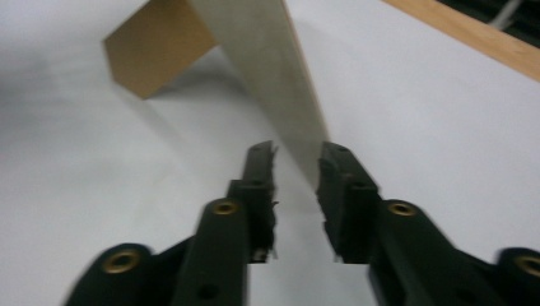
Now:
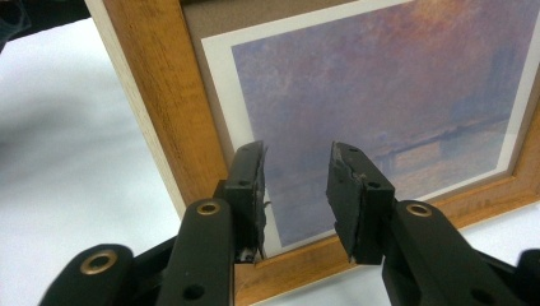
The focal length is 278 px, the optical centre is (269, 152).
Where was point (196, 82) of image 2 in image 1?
out of view
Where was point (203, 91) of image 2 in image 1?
out of view
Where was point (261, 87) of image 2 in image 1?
out of view
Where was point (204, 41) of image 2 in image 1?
out of view
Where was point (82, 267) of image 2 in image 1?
on the gripper
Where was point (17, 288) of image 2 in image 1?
out of view
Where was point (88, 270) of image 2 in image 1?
on the gripper
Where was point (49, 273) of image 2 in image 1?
out of view
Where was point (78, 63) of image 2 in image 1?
out of view
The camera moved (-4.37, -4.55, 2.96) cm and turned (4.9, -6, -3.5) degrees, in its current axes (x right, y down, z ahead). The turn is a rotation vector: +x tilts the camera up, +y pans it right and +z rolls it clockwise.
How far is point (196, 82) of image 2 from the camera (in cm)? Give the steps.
In image 1: out of view, so can't triangulate
Depth ≈ 8.8 cm
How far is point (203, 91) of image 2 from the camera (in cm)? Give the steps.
In image 1: out of view, so can't triangulate
Depth ≈ 9.1 cm
